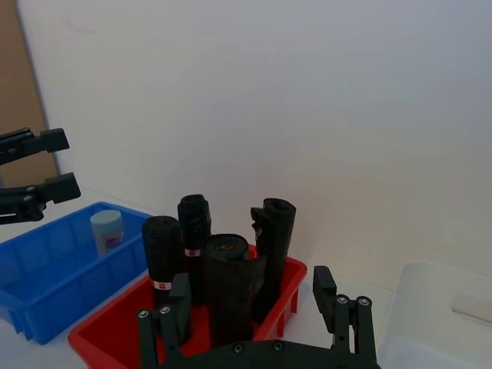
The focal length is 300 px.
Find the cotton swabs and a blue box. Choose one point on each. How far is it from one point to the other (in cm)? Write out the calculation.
Cotton swabs: pixel (106, 229), depth ≈ 50.7 cm
Blue box: pixel (45, 268), depth ≈ 51.3 cm
Difference across the image ≈ 12.8 cm
Depth difference = 51.3 - 50.7 = 0.6 cm
Total distance = sqrt(difference across the image^2 + depth difference^2) = sqrt(12.8^2 + 0.6^2) = 12.8 cm
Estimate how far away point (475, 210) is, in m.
0.38
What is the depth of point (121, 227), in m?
0.53
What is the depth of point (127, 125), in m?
0.67
